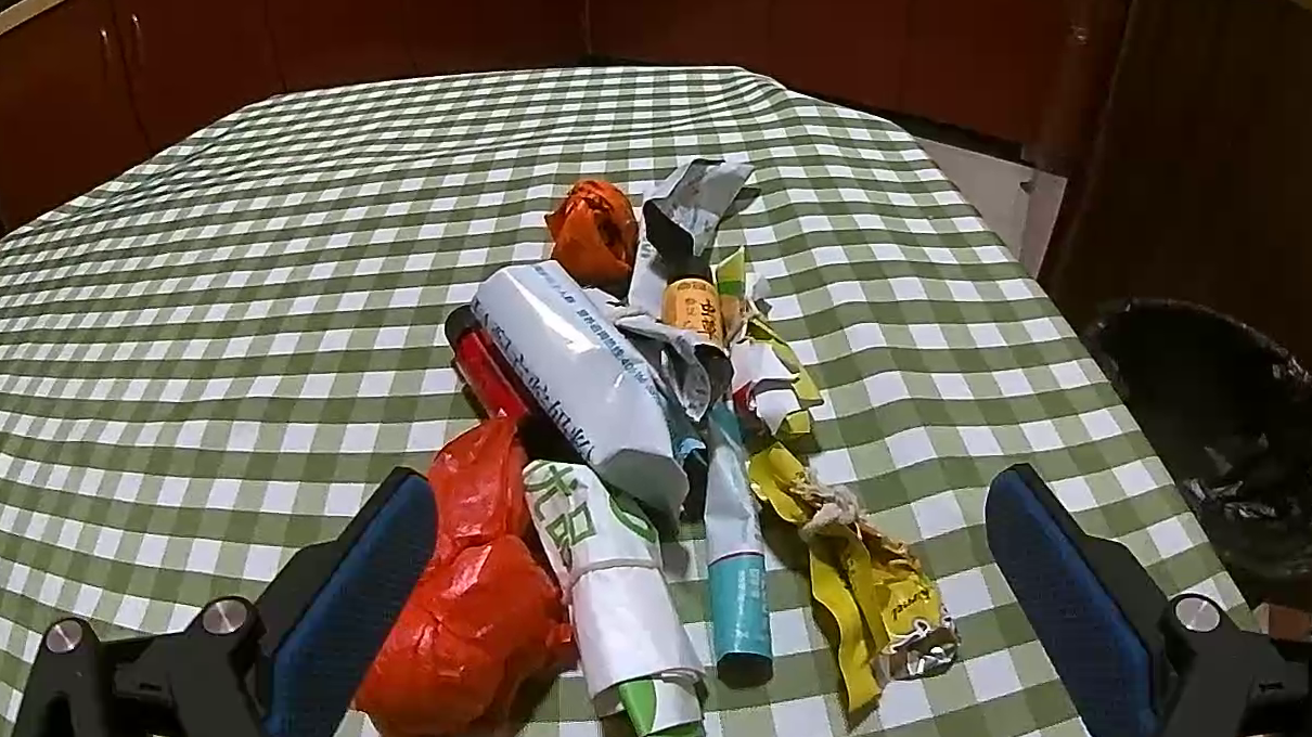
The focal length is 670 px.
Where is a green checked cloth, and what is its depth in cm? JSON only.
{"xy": [172, 383], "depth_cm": 23.6}
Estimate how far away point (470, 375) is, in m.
0.232
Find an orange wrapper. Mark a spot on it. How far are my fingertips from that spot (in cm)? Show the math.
Where the fingertips would meet: at (713, 463), depth ≈ 13.1 cm
Orange wrapper: at (594, 227), depth ≈ 27.8 cm
Forward = object depth - fingertip depth = 27.8 - 13.1 = 14.7 cm
Right of the fingertips ≈ -5.0 cm
Down from the fingertips ≈ -6.1 cm
Total distance = √(forward² + right² + down²) = √(14.7² + (-5.0)² + (-6.1)²) = 16.7 cm
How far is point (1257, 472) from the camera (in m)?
0.349
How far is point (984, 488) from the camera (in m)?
0.206
